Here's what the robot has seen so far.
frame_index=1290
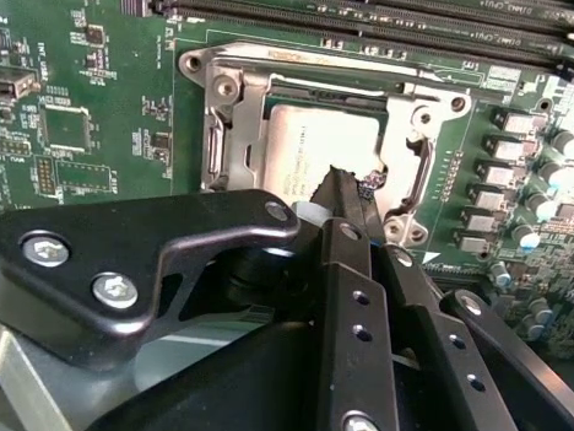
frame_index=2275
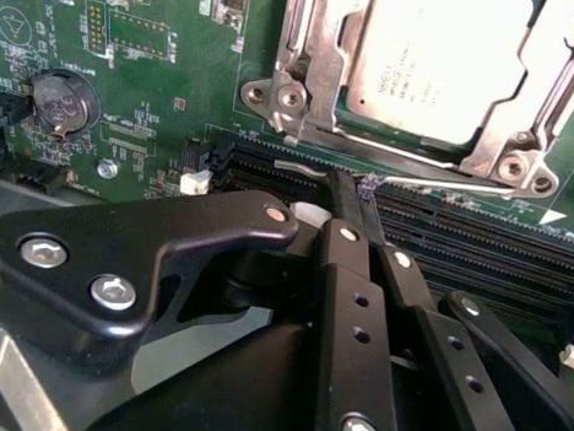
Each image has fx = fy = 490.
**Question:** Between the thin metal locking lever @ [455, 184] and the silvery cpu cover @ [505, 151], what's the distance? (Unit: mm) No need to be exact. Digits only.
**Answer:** 19

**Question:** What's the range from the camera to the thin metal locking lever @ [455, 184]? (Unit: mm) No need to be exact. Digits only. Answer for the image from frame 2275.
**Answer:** 153

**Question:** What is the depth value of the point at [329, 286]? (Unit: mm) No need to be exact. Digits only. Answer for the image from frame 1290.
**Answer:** 95

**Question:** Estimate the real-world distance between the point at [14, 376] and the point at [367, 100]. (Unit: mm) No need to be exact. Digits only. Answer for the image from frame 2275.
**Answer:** 109

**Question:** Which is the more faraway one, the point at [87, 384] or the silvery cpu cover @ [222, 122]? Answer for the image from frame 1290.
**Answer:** silvery cpu cover @ [222, 122]

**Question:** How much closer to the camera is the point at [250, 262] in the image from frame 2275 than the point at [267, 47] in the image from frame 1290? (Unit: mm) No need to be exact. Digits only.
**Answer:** 56

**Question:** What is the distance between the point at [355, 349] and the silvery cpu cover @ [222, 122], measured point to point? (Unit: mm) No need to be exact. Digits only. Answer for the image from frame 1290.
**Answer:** 114

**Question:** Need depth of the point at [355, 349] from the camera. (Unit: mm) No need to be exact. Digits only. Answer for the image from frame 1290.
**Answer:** 80

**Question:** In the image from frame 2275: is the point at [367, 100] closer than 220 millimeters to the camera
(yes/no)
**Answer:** yes

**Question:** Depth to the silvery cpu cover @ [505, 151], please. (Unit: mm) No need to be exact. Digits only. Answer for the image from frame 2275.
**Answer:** 141

